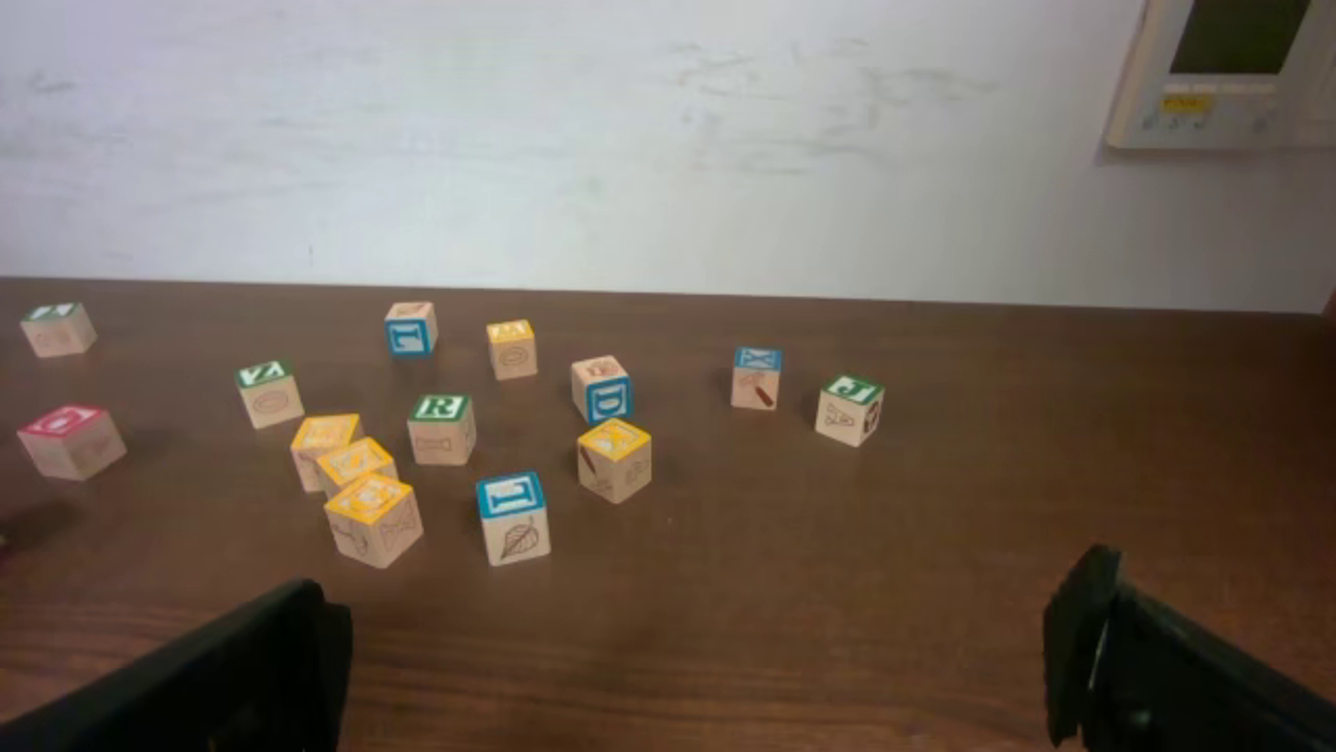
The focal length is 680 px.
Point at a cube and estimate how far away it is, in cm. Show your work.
Position in the image: (72, 437)
Endpoints: (55, 409), (92, 474)
Apparent span = √((92 − 55)² + (474 − 409)²) = 75 px
True span ≈ 4.4 cm
Distance = focal length × true span / apparent span = 680 × 4.4 / 75 = 39.9 cm
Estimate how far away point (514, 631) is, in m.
0.30
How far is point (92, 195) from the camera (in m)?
0.61
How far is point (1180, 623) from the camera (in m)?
0.07
